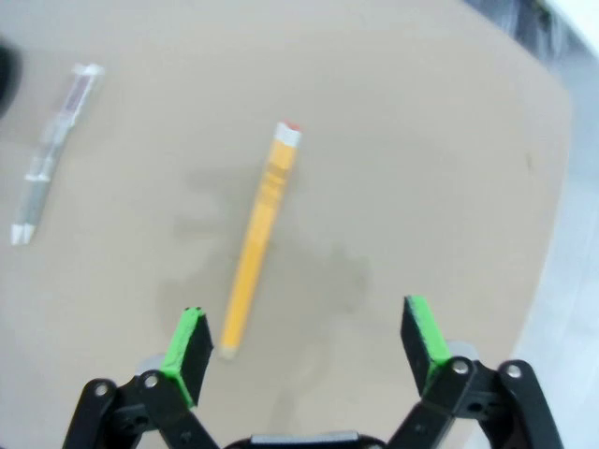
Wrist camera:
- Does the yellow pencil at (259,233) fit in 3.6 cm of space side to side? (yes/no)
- yes
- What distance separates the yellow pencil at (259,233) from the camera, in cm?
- 24.3 cm
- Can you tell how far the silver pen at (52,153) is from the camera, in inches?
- 7.7 in
